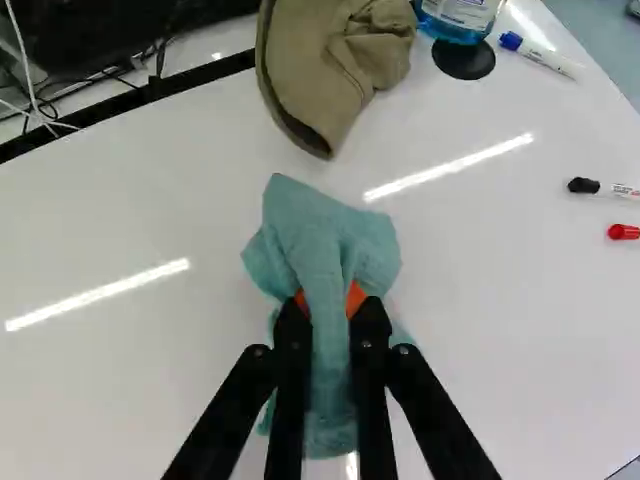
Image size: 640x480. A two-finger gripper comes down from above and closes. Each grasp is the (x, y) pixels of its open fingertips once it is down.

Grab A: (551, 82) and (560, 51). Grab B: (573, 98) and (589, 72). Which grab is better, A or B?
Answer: A

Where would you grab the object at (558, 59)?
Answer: [[529, 71], [558, 50]]

